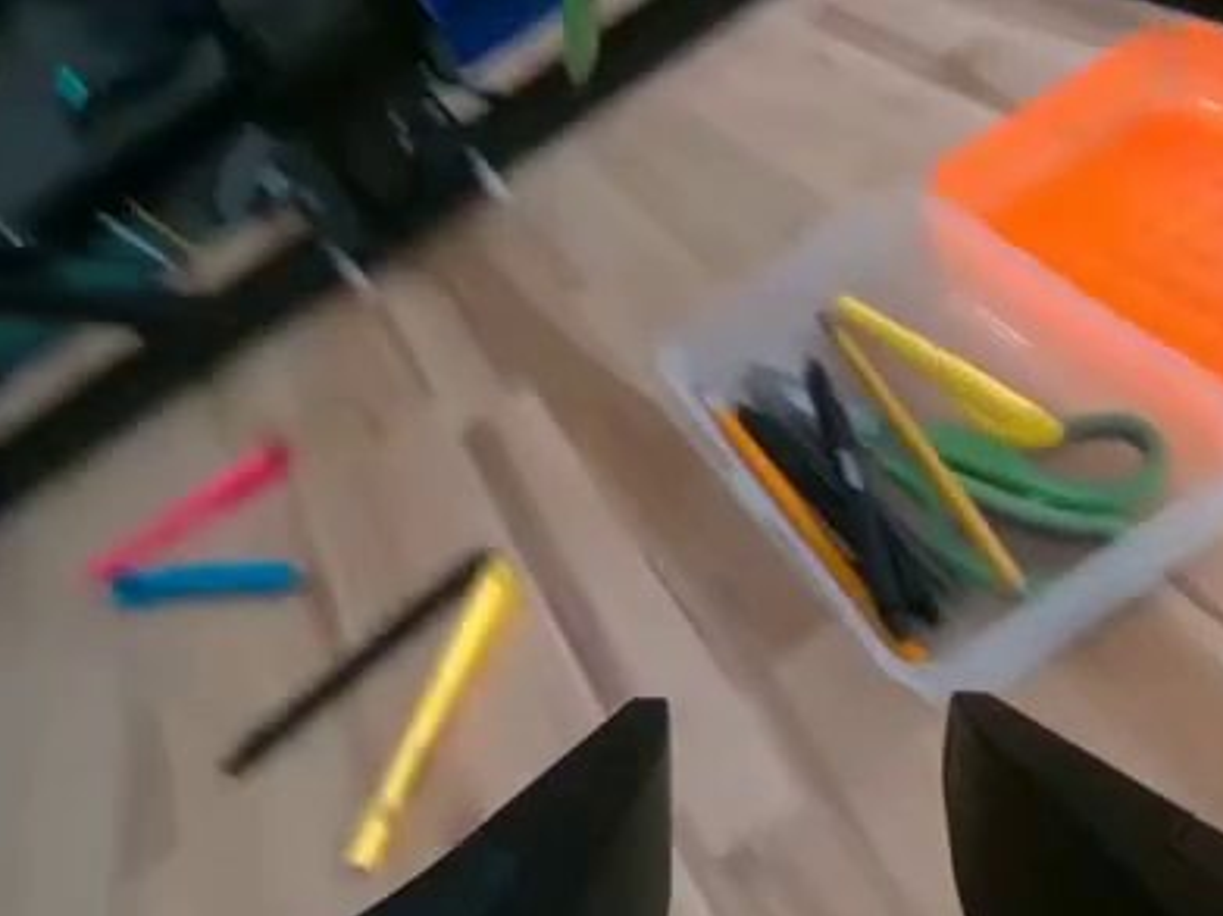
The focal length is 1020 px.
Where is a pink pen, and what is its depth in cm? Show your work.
Location: (261, 467)
Edges: (88, 576), (290, 450)
Apparent size = √((290 - 88)² + (576 - 450)²) = 238 px
Actual size ≈ 13.7 cm
Distance from the camera = focal length × actual size / apparent size = 1020 × 13.7 / 238 = 58.7 cm
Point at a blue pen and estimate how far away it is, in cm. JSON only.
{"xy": [148, 589], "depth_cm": 52.1}
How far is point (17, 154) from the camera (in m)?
0.918
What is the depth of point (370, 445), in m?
0.533
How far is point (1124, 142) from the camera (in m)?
0.436
